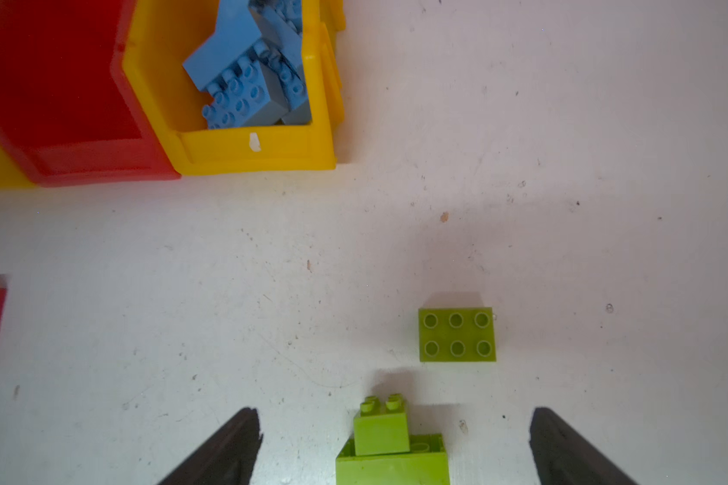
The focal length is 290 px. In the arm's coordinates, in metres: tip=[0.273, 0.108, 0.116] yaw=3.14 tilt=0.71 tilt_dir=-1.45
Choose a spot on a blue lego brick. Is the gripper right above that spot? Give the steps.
Blue lego brick: at (250, 103)
Where the gripper would land: (406, 375)
Gap right in the image ~ -0.107 m
Gap up in the image ~ 0.180 m
Image right, in the arm's axes = (cos(yaw), sin(yaw)) = (cos(3.14), sin(3.14)) = (-1.000, 0.002)
Image up, in the arm's axes = (-sin(yaw), cos(yaw)) = (-0.002, -1.000)
Move = gap right * image right + gap up * image up = -0.107 * (-1.000, 0.002) + 0.180 * (-0.002, -1.000) = (0.107, -0.180) m
Goal = tip + move = (0.273, 0.108) + (0.107, -0.180) = (0.380, -0.072) m
Distance to move = sqrt(0.107**2 + (-0.180)**2) = 0.209 m
Lined up (within 0.02 m)? 0.209 >= 0.02, so no
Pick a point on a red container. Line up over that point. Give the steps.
Red container: at (71, 126)
Where the gripper would land: (406, 375)
Gap right in the image ~ -0.275 m
Gap up in the image ~ 0.187 m
Image right, in the arm's axes = (cos(yaw), sin(yaw)) = (cos(3.14), sin(3.14)) = (-1.000, 0.002)
Image up, in the arm's axes = (-sin(yaw), cos(yaw)) = (-0.002, -1.000)
Move = gap right * image right + gap up * image up = -0.275 * (-1.000, 0.002) + 0.187 * (-0.002, -1.000) = (0.275, -0.188) m
Goal = tip + move = (0.273, 0.108) + (0.275, -0.188) = (0.548, -0.080) m
Distance to move = sqrt(0.275**2 + (-0.188)**2) = 0.333 m
Already lined up (within 0.02 m)? 0.333 >= 0.02, so no
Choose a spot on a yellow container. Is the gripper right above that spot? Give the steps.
Yellow container: at (172, 26)
Where the gripper would land: (406, 375)
Gap right in the image ~ -0.154 m
Gap up in the image ~ 0.223 m
Image right, in the arm's axes = (cos(yaw), sin(yaw)) = (cos(3.14), sin(3.14)) = (-1.000, 0.002)
Image up, in the arm's axes = (-sin(yaw), cos(yaw)) = (-0.002, -1.000)
Move = gap right * image right + gap up * image up = -0.154 * (-1.000, 0.002) + 0.223 * (-0.002, -1.000) = (0.154, -0.223) m
Goal = tip + move = (0.273, 0.108) + (0.154, -0.223) = (0.427, -0.115) m
Distance to move = sqrt(0.154**2 + (-0.223)**2) = 0.271 m
Lined up (within 0.02 m)? 0.271 >= 0.02, so no
